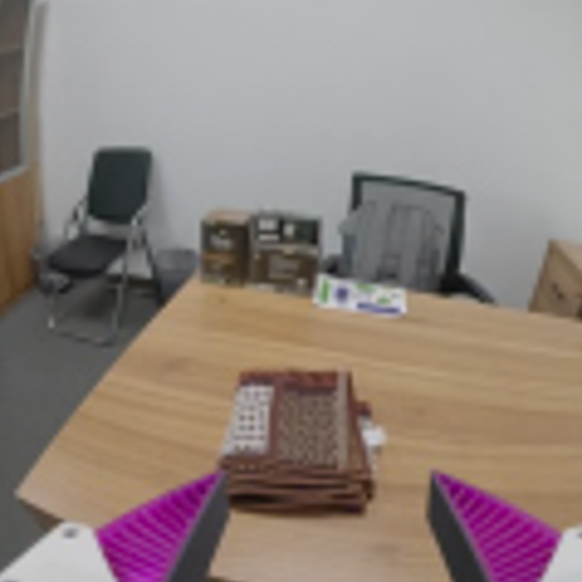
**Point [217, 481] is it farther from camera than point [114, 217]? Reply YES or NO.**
NO.

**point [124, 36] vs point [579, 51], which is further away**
Point [124, 36] lies farther out.

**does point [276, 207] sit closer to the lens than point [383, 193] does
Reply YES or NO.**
NO.

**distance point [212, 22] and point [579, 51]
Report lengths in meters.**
Best guess: 1.73 metres.

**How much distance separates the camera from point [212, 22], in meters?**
Looks like 1.69 metres.

